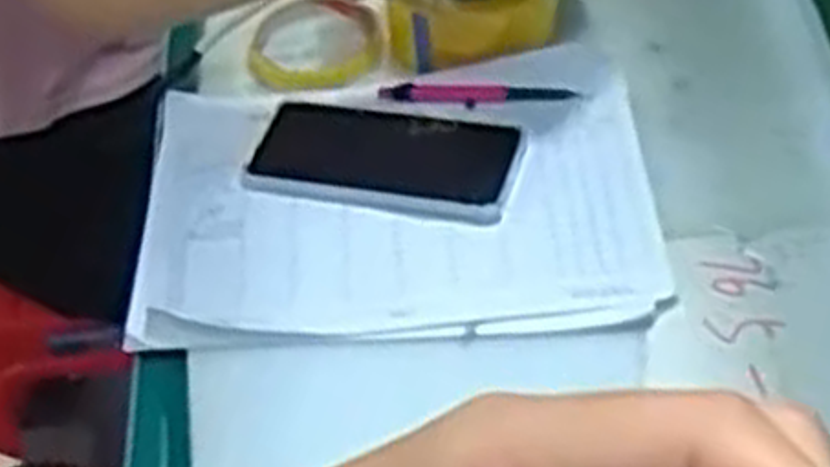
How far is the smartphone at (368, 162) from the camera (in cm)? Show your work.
Edges: (260, 140), (512, 176)
Actual span across the view ~ 15.5 cm
Span in the image = sqrt((512 - 260)**2 + (176 - 140)**2) = 255 px
Focal length ~ 1470 px
Distance = focal length * actual span / span in the image = 1470 * 15.5 / 255 = 89.4 cm
